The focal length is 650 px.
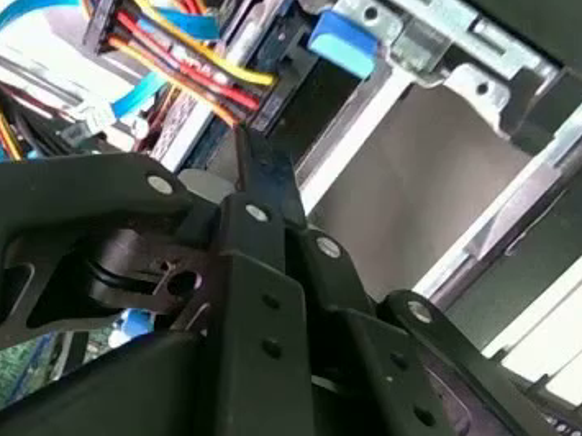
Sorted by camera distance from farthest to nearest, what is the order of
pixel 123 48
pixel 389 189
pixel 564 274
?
pixel 389 189 > pixel 564 274 > pixel 123 48

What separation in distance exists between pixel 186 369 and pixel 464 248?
12.1 centimetres

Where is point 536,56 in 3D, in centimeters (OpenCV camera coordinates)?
(5.7, -3.8, 15.9)

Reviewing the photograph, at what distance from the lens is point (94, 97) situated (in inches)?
12.68

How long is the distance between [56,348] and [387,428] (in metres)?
0.302

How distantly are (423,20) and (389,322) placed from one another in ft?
0.275

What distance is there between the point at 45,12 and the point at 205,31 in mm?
140

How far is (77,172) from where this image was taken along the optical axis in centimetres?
10.0

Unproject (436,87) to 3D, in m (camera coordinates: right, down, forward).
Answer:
(0.062, -0.056, 0.287)

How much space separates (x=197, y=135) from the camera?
0.608 ft

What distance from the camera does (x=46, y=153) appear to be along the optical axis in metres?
0.266

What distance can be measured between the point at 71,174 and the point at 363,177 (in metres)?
0.229

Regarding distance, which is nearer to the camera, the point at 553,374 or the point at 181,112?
the point at 181,112

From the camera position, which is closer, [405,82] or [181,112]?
[405,82]

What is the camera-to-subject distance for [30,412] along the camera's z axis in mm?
65

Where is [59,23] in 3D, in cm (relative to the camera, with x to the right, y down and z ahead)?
(-11.3, -9.5, 30.5)

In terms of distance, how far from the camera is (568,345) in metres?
0.436

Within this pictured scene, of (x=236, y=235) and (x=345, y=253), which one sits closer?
(x=236, y=235)

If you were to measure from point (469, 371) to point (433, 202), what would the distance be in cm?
13.6

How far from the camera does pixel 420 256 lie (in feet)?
0.776

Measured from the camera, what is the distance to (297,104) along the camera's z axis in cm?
17.6

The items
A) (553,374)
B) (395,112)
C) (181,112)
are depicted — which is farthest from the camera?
(553,374)

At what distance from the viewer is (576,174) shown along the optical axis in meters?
0.172
